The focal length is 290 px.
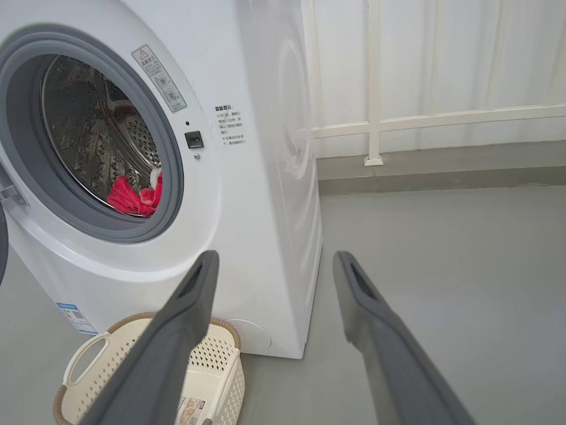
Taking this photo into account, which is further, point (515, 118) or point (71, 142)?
point (515, 118)

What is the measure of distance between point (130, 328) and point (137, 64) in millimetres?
471

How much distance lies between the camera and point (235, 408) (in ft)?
1.473

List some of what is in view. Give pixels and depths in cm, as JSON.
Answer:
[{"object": "white railing", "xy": [450, 119], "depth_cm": 103.1}]

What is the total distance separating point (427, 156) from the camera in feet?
3.692

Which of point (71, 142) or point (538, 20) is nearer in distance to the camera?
point (71, 142)

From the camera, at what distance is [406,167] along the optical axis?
1.076 metres

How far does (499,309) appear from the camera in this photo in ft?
1.950

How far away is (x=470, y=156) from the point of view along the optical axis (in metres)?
1.075

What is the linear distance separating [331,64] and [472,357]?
36.73 inches

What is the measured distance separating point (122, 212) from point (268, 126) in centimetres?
36.2

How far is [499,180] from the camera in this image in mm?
978

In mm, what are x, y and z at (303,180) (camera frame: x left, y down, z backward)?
(-38, -63, -577)

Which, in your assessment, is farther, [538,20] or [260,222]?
[538,20]

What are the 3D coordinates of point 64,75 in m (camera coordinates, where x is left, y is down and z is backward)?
(0.395, -0.247, -0.491)

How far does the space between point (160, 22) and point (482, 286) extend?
2.483 feet

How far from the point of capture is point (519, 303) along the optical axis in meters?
0.599

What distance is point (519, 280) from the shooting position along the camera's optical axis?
2.130ft
